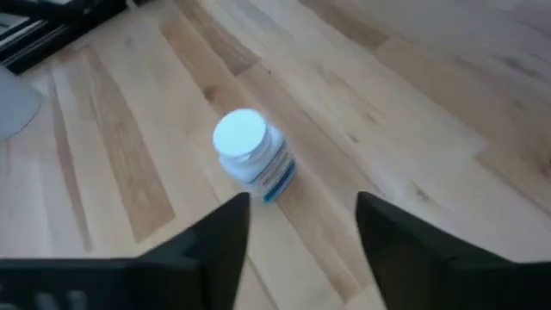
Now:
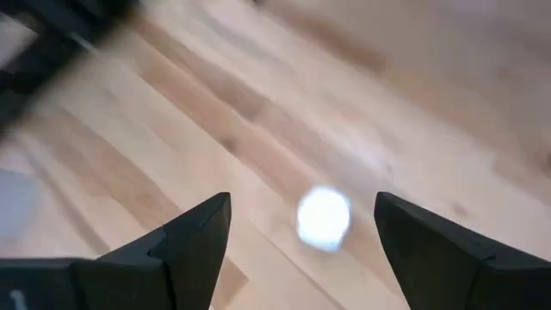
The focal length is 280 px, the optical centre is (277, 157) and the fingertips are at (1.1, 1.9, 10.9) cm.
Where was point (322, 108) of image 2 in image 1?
[307, 72]
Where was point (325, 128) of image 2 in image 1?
[303, 90]
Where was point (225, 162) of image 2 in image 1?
[198, 105]
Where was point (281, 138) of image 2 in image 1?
[256, 91]
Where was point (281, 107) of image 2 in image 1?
[268, 67]
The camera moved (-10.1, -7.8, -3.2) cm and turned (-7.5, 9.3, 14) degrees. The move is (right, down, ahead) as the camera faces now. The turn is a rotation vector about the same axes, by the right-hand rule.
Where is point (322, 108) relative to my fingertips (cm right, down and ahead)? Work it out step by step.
Match in image 1: (307, 72)
Lens distortion: small
With the camera's turn undone = (307, 72) rotated by (7.5, -9.3, -14) degrees = (235, 31)
Parallax in x = 235 - 322 = -87 px
Pixels from centre = 235 - 277 = -42 px
Depth = (focal length * move right - pixels from centre * move ahead) / parallax = (280 * (-10.1) - (-42) * (-3.2)) / (-87) = (-2828 - 134.4) / (-87) = -2962.4 / (-87) = 34.1 cm
Right of the camera = (x - centre x) * depth / focal length = (322 - 277) * 34.1 / 280 = 5.5 cm
Down from the camera = (y - centre y) * depth / focal length = (108 - 157) * 34.1 / 280 = -6.0 cm
Offset = (right, down, depth) - fingertips = (5.5, -6.0, 34.1) - (1.1, 1.9, 10.9) = (4.4, -7.9, 23.2) cm
Would the fingertips close on that exact spot? no
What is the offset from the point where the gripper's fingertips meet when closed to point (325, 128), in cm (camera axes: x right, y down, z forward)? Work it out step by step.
Match in image 1: (303, 90)
Lens distortion: small
With the camera's turn undone = (303, 90) rotated by (7.5, -9.3, -14) degrees = (236, 51)
Parallax in x = 236 - 325 = -89 px
Pixels from centre = 236 - 277 = -41 px
Depth = (focal length * move right - pixels from centre * move ahead) / parallax = (280 * (-10.1) - (-41) * (-3.2)) / (-89) = (-2828 - 131.2) / (-89) = -2959.2 / (-89) = 33.2 cm
Right of the camera = (x - centre x) * depth / focal length = (325 - 277) * 33.2 / 280 = 5.7 cm
Down from the camera = (y - centre y) * depth / focal length = (128 - 157) * 33.2 / 280 = -3.4 cm
Offset = (right, down, depth) - fingertips = (5.7, -3.4, 33.2) - (1.1, 1.9, 10.9) = (4.6, -5.3, 22.3) cm
Would the fingertips close on that exact spot? no
